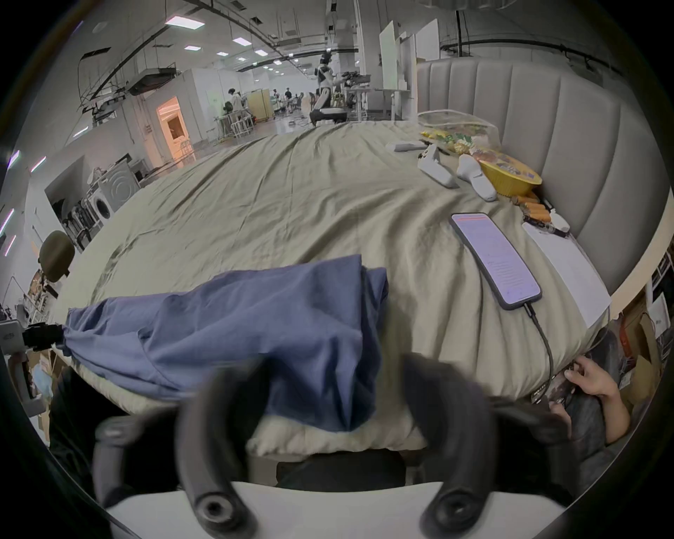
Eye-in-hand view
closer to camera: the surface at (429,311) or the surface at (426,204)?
surface at (429,311)
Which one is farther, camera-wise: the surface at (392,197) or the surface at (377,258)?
surface at (392,197)
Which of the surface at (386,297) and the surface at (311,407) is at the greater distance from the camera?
surface at (386,297)
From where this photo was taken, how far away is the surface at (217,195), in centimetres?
39.5
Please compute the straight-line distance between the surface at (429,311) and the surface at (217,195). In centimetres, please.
48.1
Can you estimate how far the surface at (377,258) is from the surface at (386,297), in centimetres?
5.3
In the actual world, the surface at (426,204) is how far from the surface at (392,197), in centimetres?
5.7
